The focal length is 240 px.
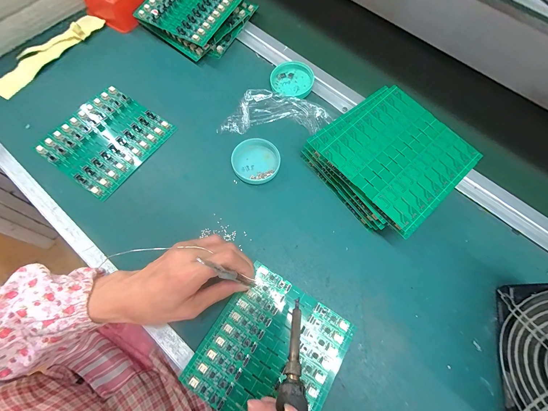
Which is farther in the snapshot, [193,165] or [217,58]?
[217,58]

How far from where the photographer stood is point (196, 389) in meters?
0.237

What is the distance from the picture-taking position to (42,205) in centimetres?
29.6

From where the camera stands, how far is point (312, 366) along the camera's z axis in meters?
0.251

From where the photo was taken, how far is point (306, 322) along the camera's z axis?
26.5 cm

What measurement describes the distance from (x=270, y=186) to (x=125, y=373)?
12.95 inches

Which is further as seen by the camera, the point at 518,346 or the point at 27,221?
the point at 27,221

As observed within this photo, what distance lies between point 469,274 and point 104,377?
48.5cm

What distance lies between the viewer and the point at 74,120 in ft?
1.110

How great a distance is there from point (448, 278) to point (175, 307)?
30.9 centimetres

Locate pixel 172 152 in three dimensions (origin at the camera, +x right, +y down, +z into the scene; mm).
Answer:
(-142, -75, 335)

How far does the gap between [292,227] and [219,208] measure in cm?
9.8

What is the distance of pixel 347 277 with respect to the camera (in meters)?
0.285

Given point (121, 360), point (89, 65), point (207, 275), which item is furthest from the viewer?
point (89, 65)

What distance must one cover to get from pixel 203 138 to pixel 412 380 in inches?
15.06

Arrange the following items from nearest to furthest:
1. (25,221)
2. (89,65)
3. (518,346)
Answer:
(518,346), (89,65), (25,221)

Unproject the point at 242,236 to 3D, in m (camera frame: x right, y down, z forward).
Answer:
(-0.039, 0.039, 0.297)

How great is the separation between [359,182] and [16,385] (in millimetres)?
392

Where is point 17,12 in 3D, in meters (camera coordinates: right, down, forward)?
(-0.395, -0.297, 0.366)

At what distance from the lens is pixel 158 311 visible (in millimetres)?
219

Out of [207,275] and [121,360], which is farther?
[121,360]

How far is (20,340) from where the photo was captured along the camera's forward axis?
218 millimetres

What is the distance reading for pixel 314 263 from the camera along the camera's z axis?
0.955 feet
